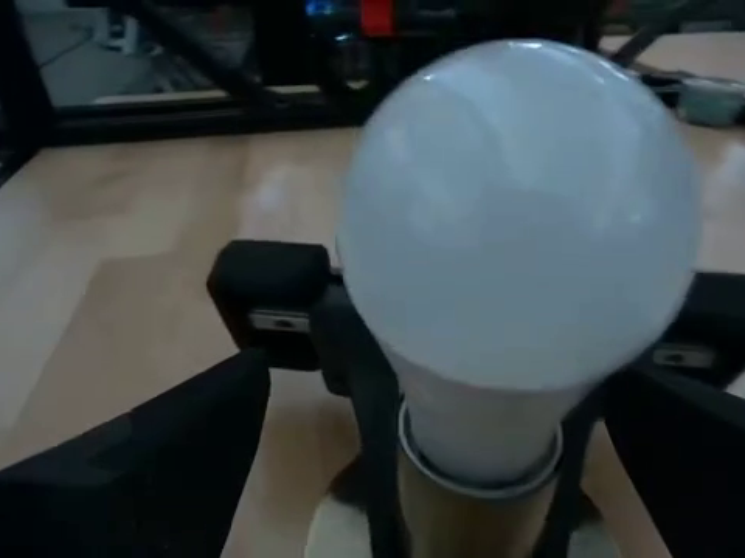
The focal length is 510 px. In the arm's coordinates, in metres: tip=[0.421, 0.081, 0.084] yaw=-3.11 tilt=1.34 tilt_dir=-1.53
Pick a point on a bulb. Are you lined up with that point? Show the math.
Bulb: at (520, 233)
Spot straight below the gripper: (432, 367)
Gap right in the image ≈ 0.009 m
Gap up in the image ≈ -0.020 m (measured in the arm's xy plane; from this camera angle, the point appears above the landing spot)
Image right, in the arm's axes = (cos(yaw), sin(yaw)) = (cos(-3.11), sin(-3.11)) = (-1.000, -0.032)
Image up, in the arm's axes = (-sin(yaw), cos(yaw)) = (0.032, -1.000)
Move = gap right × image right + gap up × image up = 0.009 × (-1.000, -0.032) + (-0.020) × (0.032, -1.000) = (-0.010, 0.020) m
New position = tip + move = (0.421, 0.081) + (-0.010, 0.020) = (0.411, 0.101) m
Length of the move = √((-0.010)² + 0.020²) = 0.022 m
Lined up (within 0.02 m)? 0.022 ≥ 0.02, so no
